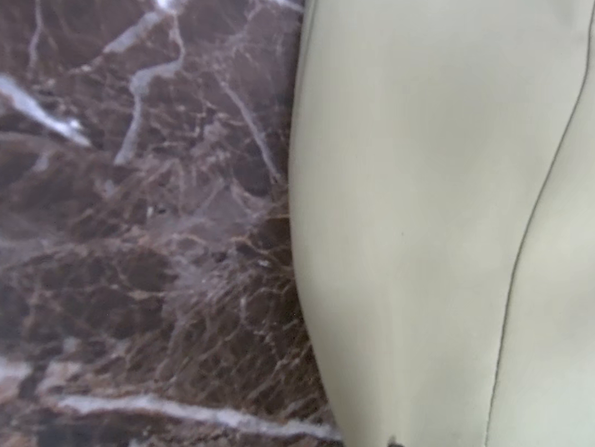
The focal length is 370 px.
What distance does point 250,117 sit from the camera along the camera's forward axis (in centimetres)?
11.9

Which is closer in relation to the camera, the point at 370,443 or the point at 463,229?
the point at 370,443

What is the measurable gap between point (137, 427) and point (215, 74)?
0.092 m

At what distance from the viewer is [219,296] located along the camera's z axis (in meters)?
0.109

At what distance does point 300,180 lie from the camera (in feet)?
0.378

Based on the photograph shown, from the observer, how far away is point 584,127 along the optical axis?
11.4 cm

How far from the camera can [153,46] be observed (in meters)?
0.118

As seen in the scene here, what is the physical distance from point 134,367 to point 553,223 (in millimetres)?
128

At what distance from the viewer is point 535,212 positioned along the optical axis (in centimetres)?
10.9

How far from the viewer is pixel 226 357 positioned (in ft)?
0.349

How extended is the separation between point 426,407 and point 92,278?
0.097 m

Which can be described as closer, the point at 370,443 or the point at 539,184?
the point at 370,443

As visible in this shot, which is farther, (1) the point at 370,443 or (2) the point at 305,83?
(2) the point at 305,83

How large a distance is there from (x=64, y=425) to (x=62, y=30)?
9.3 cm

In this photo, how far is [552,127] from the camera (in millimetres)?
114

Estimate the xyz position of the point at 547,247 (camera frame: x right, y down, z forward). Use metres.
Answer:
(0.080, 0.007, 0.106)

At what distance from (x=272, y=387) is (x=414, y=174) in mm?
74

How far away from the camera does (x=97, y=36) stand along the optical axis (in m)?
0.116

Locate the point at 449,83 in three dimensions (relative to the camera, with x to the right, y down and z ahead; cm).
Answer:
(5.0, -4.2, 11.8)

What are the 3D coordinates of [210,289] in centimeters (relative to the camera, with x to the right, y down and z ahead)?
(-2.3, 1.7, 10.9)

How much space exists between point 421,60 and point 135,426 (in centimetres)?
12.8
